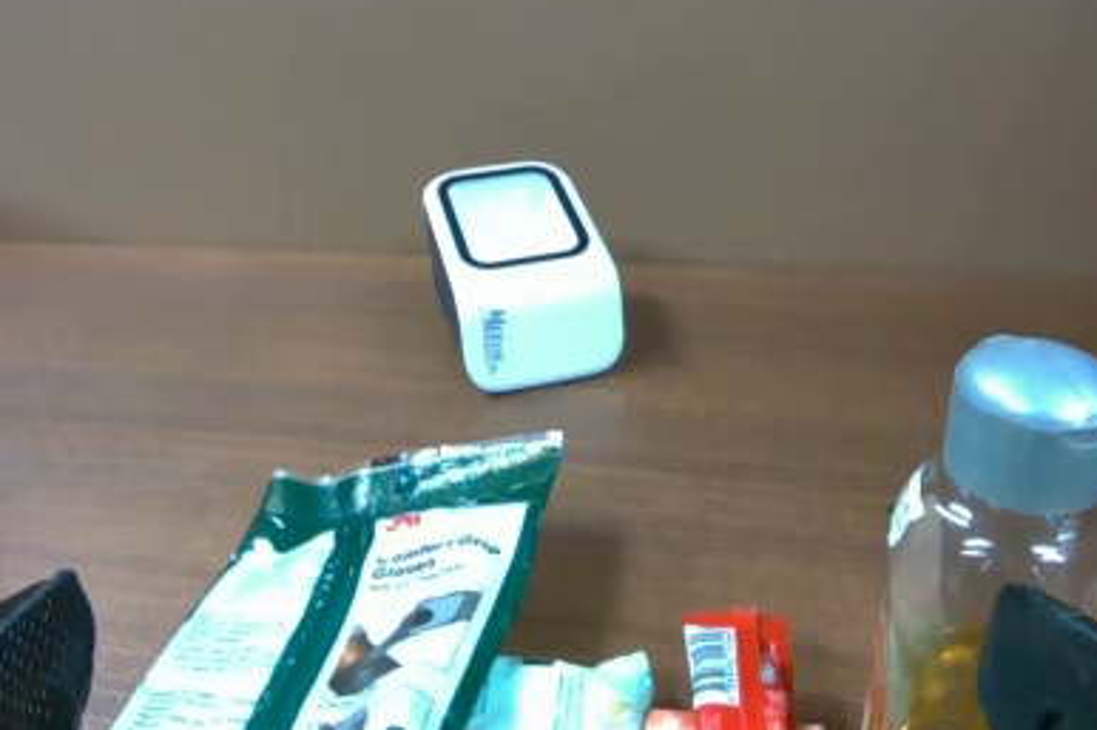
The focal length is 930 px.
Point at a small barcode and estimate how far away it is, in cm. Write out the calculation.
Position in the image: (706, 637)
Edge pixels: (709, 630), (715, 704)
Apparent span = sqrt((715 - 709)**2 + (704 - 630)**2) = 74 px
Physical span ~ 2.3 cm
Depth = focal length * physical span / apparent span = 930 * 2.3 / 74 = 28.9 cm
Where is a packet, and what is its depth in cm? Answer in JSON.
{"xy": [302, 703], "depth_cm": 29.3}
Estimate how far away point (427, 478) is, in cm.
38.1
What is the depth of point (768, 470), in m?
0.419
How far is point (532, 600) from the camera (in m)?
0.352
